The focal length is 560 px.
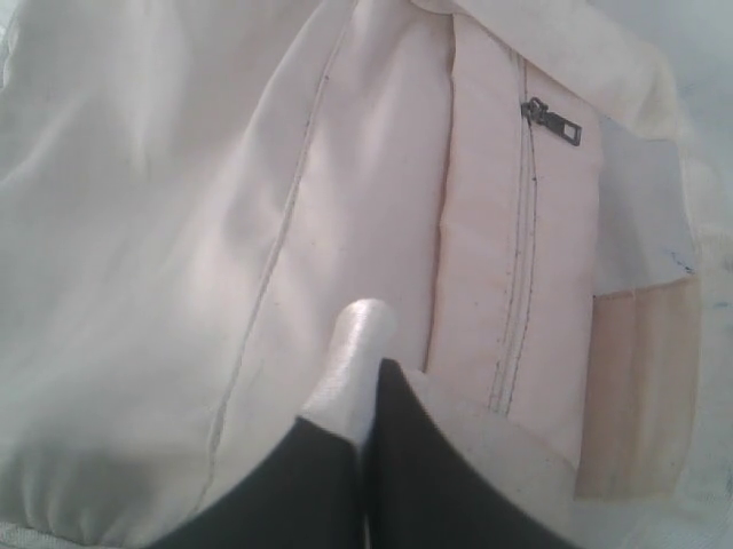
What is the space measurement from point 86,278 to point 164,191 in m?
0.053

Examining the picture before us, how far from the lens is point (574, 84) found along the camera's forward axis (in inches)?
10.41

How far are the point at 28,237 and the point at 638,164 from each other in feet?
1.040

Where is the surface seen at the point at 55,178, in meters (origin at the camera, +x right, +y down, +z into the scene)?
(-0.152, -0.035, 0.280)

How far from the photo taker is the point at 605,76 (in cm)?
25.4

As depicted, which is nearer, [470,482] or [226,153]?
[470,482]

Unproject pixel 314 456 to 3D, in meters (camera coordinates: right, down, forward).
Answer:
(-0.007, 0.029, 0.078)

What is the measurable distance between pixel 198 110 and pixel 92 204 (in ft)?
0.222

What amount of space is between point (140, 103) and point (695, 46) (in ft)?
1.069

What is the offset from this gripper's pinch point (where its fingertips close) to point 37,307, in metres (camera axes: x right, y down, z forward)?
(-0.147, -0.006, 0.136)

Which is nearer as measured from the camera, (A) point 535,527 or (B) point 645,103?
(A) point 535,527

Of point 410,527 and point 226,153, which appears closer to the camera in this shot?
point 410,527

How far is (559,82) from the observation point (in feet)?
0.893

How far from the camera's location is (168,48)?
0.280m

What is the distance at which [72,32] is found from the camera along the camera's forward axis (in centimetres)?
31.6

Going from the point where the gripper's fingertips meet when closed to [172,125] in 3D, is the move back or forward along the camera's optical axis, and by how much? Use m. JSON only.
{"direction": "forward", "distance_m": 0.157}

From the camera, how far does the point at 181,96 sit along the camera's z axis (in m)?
0.276

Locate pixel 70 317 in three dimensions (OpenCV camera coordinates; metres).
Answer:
(-0.131, 0.030, 0.254)

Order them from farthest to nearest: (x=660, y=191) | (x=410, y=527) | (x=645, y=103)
1. (x=660, y=191)
2. (x=645, y=103)
3. (x=410, y=527)

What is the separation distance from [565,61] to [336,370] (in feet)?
0.757

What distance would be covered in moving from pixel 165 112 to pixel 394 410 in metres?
0.231

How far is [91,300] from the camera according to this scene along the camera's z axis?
0.844 feet

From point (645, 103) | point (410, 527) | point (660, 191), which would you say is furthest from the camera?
point (660, 191)

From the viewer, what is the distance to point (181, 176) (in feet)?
0.902

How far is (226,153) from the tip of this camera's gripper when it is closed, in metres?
0.186

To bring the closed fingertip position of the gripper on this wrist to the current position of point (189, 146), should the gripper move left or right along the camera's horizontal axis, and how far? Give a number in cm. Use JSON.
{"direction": "left", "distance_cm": 8.5}

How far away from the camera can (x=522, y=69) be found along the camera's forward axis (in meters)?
0.286
